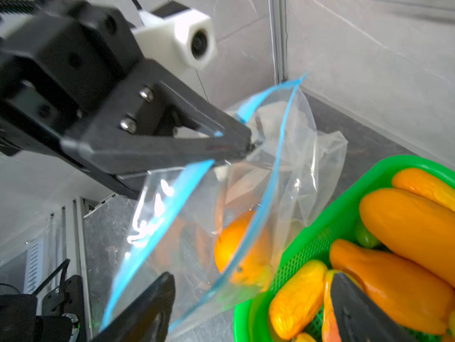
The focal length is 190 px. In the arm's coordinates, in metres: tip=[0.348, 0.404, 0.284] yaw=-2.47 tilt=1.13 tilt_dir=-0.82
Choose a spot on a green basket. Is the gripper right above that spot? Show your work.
Green basket: pixel (332, 226)
Going straight down, the gripper lands at: (279, 313)
Error right in the image: about 0.089 m
Error up in the image: about 0.101 m
Image right, in the arm's axes = (cos(yaw), sin(yaw)) = (cos(-2.47), sin(-2.47)) = (-0.783, -0.622)
Image up, in the arm's axes = (-sin(yaw), cos(yaw)) = (0.622, -0.783)
Move = error right * image right + error up * image up = 0.089 * (-0.783, -0.622) + 0.101 * (0.622, -0.783) = (-0.007, -0.134) m
Goal = tip + move = (0.348, 0.404) + (-0.007, -0.134) = (0.341, 0.270) m
Length of the move = sqrt((-0.007)^2 + (-0.134)^2) = 0.134 m
Lined up (within 0.02 m)? 0.134 >= 0.02, so no
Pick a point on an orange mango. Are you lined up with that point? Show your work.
Orange mango: pixel (418, 299)
Going straight down, the gripper lands at: (279, 313)
Error right in the image: about 0.169 m
Error up in the image: about 0.011 m
Image right, in the arm's axes = (cos(yaw), sin(yaw)) = (cos(-2.47), sin(-2.47)) = (-0.783, -0.622)
Image up, in the arm's axes = (-sin(yaw), cos(yaw)) = (0.622, -0.783)
Move = error right * image right + error up * image up = 0.169 * (-0.783, -0.622) + 0.011 * (0.622, -0.783) = (-0.125, -0.114) m
Goal = tip + move = (0.348, 0.404) + (-0.125, -0.114) = (0.223, 0.290) m
Length of the move = sqrt((-0.125)^2 + (-0.114)^2) = 0.169 m
Lined up (within 0.02 m)? 0.169 >= 0.02, so no
